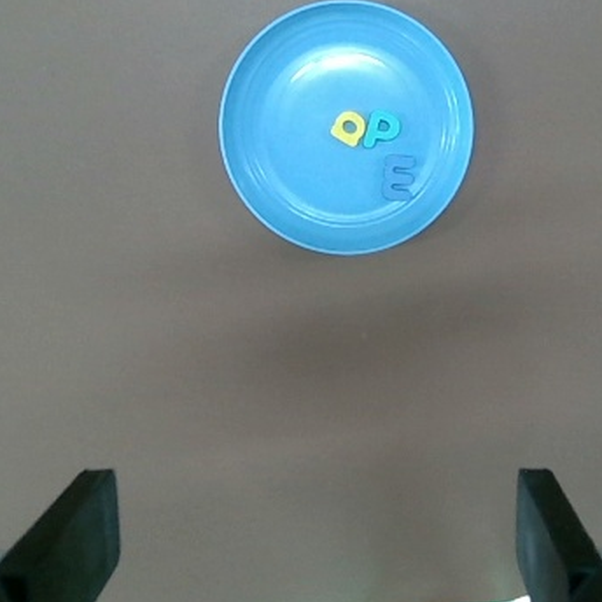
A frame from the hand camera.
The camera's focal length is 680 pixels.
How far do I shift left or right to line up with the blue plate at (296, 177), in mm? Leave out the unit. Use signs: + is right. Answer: -44
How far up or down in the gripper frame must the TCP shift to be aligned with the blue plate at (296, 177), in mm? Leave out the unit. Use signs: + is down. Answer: -69
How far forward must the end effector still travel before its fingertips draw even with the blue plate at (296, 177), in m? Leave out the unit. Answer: 0.395
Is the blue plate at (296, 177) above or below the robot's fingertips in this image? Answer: above
